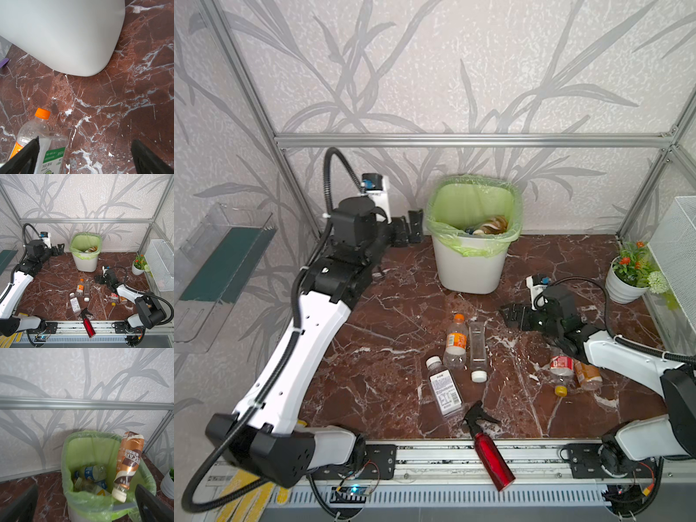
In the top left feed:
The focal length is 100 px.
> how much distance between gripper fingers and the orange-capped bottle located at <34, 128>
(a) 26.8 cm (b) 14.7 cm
b
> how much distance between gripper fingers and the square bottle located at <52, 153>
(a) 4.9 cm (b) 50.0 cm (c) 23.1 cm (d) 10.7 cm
d
